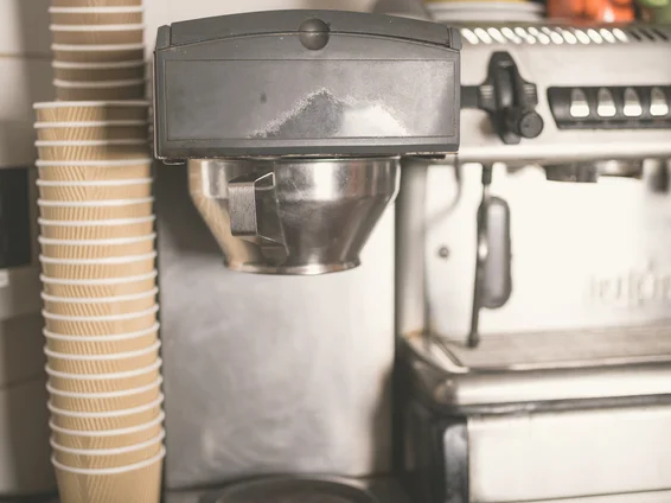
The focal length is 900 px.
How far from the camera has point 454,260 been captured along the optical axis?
104 centimetres

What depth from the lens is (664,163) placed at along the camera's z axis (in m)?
1.06

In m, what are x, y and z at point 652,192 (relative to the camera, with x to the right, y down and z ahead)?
(0.38, -0.07, 1.07)

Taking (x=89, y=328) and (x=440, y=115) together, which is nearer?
(x=440, y=115)

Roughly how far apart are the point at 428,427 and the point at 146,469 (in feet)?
0.98

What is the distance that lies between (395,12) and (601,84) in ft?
0.82

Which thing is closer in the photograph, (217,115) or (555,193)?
(217,115)

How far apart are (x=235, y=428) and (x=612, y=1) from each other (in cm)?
66

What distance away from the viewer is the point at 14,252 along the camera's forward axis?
1027mm

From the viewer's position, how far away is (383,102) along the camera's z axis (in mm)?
749

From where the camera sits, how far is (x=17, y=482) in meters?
1.09

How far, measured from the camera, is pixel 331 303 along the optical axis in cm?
102

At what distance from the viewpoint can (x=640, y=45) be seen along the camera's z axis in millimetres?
951

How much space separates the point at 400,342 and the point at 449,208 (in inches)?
6.5

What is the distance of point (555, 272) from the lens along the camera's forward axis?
107cm

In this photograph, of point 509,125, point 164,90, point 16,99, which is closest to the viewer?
point 164,90

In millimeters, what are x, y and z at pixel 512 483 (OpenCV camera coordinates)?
(182, 238, 924)

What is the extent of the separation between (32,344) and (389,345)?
44 centimetres

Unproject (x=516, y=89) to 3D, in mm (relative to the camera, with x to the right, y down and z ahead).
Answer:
(182, -163, 903)

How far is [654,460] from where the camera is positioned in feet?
3.12

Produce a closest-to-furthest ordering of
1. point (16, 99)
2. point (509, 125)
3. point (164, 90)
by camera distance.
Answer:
point (164, 90), point (509, 125), point (16, 99)

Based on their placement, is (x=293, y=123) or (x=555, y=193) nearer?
(x=293, y=123)

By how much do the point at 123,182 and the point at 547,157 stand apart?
0.43m
